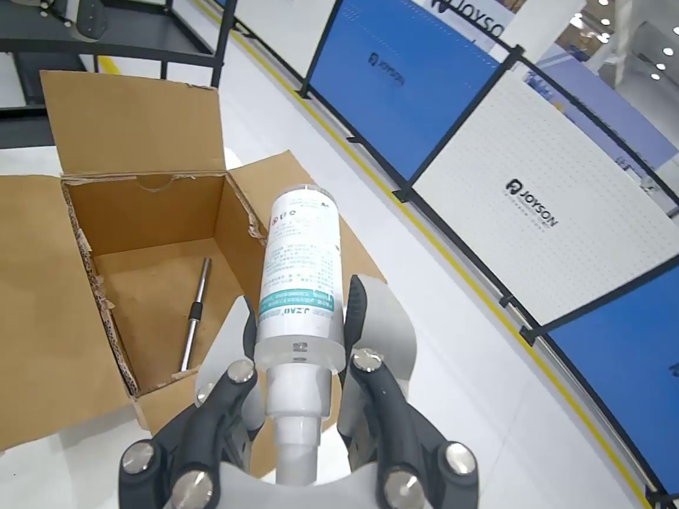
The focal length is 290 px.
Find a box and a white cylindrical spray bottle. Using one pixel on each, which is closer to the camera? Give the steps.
Box: at (70, 282), depth ≈ 27.6 cm
White cylindrical spray bottle: at (300, 317), depth ≈ 10.4 cm
Depths: 10.4 < 27.6
Closer: white cylindrical spray bottle
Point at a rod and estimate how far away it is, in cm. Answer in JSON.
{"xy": [195, 312], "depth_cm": 47.0}
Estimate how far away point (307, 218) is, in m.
0.130
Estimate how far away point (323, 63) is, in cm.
243.6
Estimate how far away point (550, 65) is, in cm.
168.0
